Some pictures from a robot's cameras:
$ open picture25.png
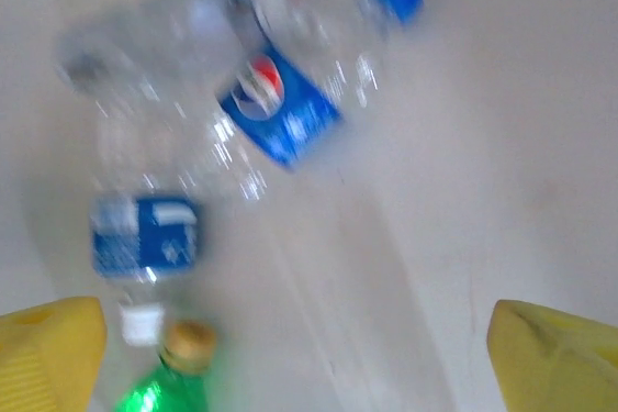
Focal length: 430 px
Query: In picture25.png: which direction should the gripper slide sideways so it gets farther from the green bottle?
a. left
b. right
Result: b. right
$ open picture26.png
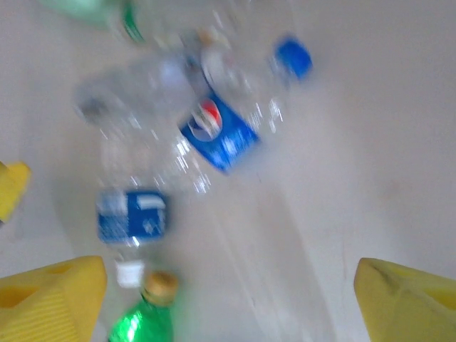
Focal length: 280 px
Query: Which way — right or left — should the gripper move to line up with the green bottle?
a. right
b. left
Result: b. left
